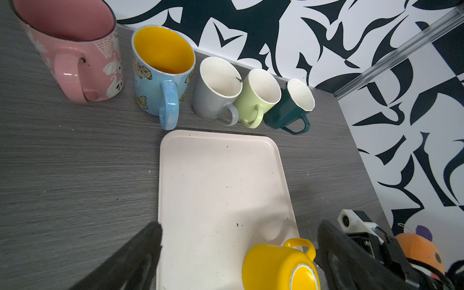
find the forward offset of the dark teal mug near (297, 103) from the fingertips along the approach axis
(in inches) 12.1 in.
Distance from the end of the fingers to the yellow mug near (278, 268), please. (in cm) 19.2 cm.
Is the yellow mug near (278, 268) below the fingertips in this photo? Yes.
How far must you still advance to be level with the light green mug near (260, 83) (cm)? 31.3 cm.
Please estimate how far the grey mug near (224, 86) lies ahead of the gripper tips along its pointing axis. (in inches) 10.1 in.
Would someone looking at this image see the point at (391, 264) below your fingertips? Yes.
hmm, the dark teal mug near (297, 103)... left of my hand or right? Right.
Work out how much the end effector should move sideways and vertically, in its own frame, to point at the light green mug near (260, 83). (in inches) 2.1 in to the right / 1.2 in up.
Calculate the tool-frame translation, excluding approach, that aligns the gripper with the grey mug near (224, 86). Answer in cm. 2.2 cm to the left / 3.3 cm up.
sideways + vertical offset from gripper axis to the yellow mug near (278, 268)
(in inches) 2.3 in to the right / 6.7 in down.
